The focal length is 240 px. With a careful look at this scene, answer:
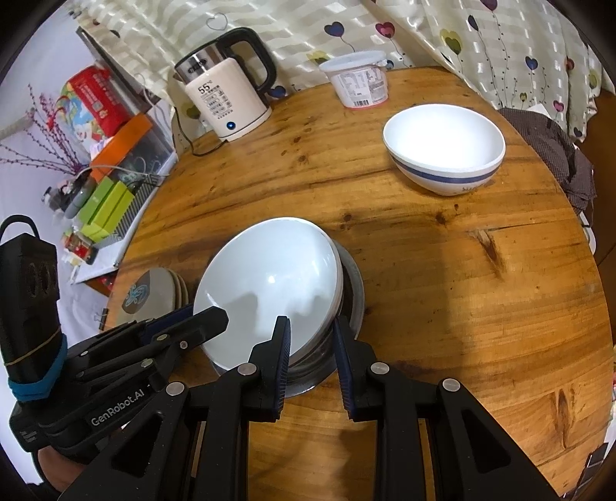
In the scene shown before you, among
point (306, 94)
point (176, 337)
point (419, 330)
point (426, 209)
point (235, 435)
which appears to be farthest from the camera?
point (306, 94)

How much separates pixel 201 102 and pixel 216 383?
0.53 meters

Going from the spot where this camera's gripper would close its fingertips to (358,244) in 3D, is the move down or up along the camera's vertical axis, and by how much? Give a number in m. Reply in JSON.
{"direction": "up", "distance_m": 0.052}

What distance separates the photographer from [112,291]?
386 millimetres

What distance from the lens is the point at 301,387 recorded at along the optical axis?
12.9 cm

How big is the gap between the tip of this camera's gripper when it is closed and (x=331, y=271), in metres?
0.04

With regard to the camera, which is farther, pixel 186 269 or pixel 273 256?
pixel 186 269

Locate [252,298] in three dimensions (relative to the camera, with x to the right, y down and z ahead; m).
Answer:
(-0.044, 0.030, 0.186)

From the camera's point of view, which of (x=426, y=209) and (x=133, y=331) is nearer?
(x=133, y=331)

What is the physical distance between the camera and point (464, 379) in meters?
0.12

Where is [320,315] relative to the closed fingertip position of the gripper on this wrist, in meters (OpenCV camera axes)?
(0.007, -0.002, 0.021)

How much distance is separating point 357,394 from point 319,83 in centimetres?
64.8

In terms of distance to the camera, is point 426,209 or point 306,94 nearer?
point 426,209

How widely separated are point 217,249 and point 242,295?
0.12 meters

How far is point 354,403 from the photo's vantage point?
0.219 feet

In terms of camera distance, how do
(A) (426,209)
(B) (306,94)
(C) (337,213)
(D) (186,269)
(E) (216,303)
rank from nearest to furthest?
(E) (216,303) < (A) (426,209) < (C) (337,213) < (D) (186,269) < (B) (306,94)

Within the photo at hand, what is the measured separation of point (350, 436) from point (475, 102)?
0.47m

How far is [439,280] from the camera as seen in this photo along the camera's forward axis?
16.3 centimetres

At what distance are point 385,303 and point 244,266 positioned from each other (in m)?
0.11

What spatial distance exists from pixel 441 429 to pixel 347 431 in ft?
0.35

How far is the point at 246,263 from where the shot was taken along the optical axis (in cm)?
18.6

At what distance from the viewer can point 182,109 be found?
528 mm

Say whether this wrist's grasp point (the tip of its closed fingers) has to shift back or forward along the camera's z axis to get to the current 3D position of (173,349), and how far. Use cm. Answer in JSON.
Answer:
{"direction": "back", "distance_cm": 1.9}

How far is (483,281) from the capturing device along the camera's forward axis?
0.14m

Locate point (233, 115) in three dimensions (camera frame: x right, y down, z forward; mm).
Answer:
(-158, -312, 420)

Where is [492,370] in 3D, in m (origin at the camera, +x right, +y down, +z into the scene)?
(0.128, 0.075, 0.113)

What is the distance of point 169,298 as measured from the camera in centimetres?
22.7
